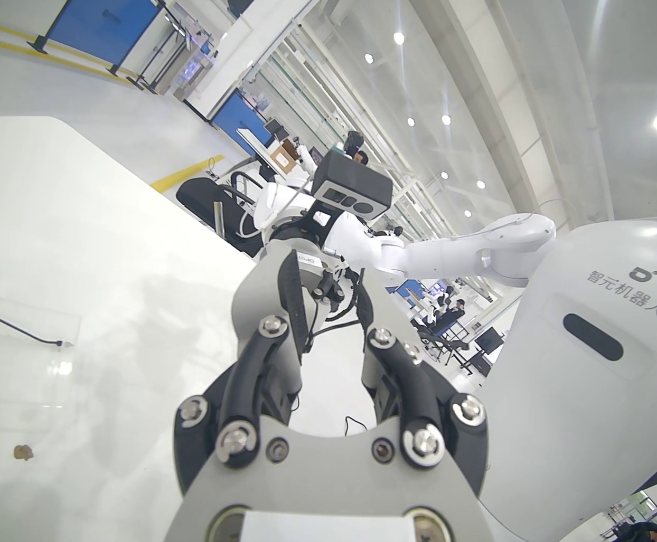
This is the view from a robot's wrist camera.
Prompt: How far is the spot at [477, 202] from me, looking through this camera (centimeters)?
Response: 581

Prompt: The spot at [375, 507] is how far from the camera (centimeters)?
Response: 5

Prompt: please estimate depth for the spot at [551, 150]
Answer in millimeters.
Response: 3961

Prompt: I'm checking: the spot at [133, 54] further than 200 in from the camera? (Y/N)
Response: N

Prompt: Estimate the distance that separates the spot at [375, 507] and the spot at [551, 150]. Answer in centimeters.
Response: 578

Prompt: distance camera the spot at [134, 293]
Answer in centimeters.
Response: 35

